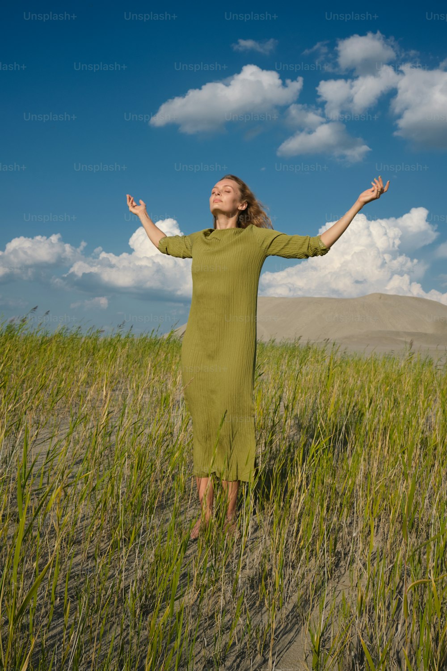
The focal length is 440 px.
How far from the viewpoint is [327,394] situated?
2963 millimetres

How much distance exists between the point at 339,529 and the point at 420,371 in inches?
169

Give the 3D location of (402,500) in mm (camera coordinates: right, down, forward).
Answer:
(918, 845, 2258)

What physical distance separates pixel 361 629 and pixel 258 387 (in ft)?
7.16

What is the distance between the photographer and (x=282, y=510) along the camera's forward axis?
211cm

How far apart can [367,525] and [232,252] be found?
1.50m

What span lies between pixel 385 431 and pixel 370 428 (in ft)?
0.62

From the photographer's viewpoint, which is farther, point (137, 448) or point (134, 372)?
point (134, 372)

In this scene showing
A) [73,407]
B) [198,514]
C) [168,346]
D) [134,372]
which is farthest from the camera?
[168,346]

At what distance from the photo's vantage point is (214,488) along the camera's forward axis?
2.37 metres

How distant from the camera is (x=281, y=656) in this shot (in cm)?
147

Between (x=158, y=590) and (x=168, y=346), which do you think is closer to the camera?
(x=158, y=590)

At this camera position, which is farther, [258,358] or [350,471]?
[258,358]

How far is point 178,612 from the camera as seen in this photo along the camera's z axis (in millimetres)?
1283

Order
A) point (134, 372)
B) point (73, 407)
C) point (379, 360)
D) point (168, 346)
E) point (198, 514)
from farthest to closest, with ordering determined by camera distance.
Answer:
point (379, 360)
point (168, 346)
point (134, 372)
point (73, 407)
point (198, 514)

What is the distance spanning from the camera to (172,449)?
249 cm

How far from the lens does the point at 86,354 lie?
18.4 feet

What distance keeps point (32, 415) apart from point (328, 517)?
2.44 m

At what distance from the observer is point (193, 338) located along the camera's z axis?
2281 mm

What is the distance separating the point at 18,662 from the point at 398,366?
20.1ft

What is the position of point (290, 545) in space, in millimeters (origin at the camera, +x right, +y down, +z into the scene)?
(304, 949, 1987)

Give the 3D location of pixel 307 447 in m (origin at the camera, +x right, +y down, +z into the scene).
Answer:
(0.61, 0.81, 3.18)

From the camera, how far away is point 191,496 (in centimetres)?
250
